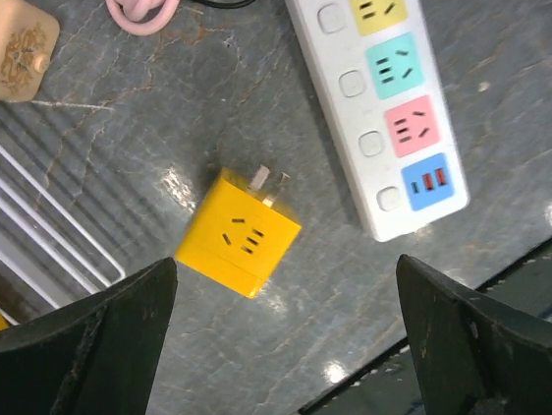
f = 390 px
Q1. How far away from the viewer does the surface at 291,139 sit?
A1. 286 millimeters

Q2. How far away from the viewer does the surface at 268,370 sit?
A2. 329 millimeters

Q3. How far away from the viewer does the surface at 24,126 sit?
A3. 266 millimeters

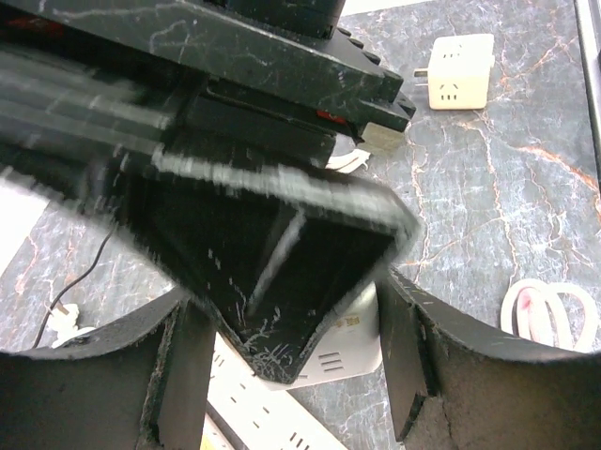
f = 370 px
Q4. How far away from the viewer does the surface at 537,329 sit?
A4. 273 millimeters

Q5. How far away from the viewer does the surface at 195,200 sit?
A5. 72 millimeters

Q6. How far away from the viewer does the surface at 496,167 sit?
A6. 352 millimeters

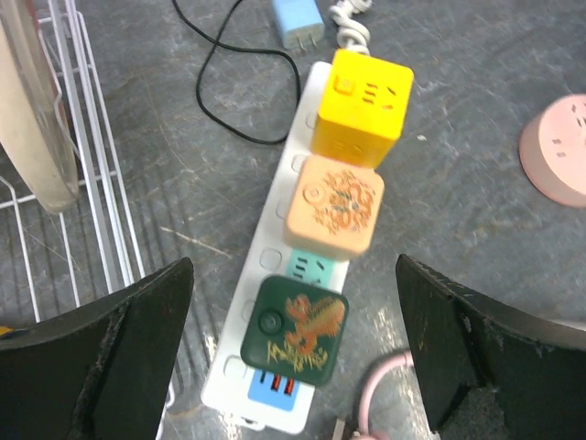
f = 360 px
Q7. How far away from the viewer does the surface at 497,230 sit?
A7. 324 millimeters

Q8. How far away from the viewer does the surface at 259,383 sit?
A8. 257 millimeters

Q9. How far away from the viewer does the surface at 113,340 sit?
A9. 85 millimeters

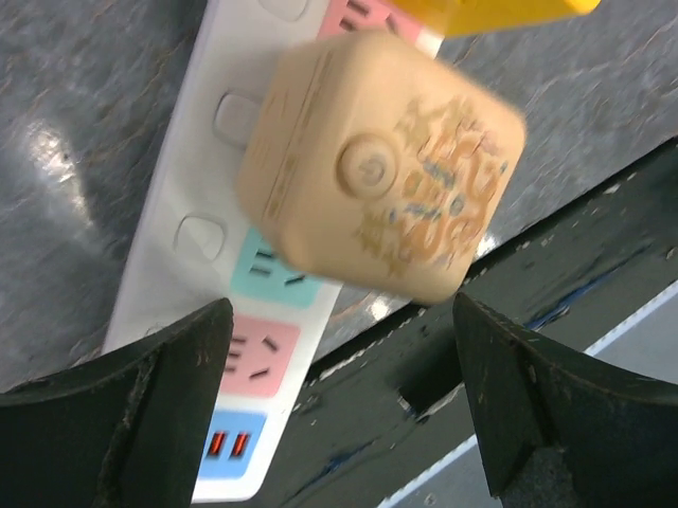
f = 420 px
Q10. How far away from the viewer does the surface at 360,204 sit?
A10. 92 millimeters

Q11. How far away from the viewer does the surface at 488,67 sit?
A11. 196 millimeters

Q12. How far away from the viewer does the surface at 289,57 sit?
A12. 119 millimeters

